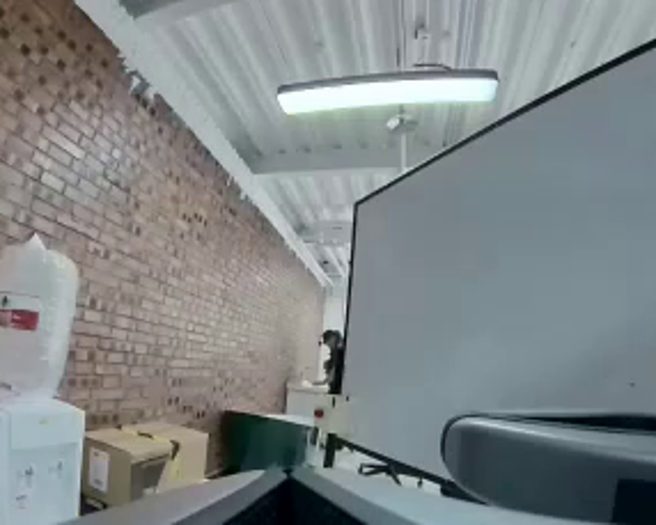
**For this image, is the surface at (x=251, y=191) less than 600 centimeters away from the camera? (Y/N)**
Y.

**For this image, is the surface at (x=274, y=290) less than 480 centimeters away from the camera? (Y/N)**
Y.

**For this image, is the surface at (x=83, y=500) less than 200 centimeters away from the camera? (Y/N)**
Y.

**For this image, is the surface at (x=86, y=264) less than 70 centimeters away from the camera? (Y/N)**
N.

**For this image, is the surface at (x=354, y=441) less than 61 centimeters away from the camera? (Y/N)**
N.

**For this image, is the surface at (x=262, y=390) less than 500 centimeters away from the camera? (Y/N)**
Y.

